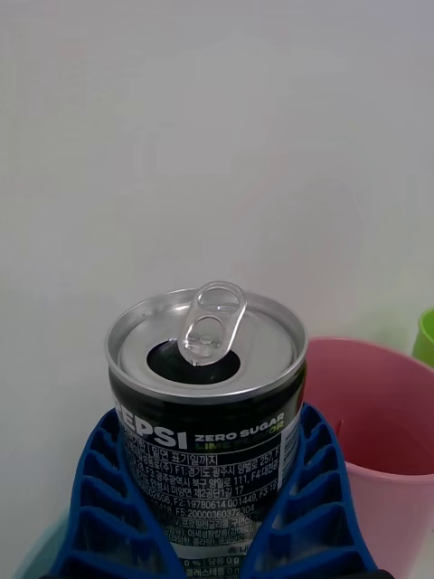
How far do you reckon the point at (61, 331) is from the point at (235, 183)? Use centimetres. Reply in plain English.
Looks like 15.3 cm.
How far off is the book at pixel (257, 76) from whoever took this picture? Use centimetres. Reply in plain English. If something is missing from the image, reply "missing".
missing
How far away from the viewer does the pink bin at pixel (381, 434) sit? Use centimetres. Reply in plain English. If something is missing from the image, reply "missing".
35.3 cm or so.
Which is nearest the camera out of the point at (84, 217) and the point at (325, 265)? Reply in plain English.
The point at (84, 217) is the nearer one.
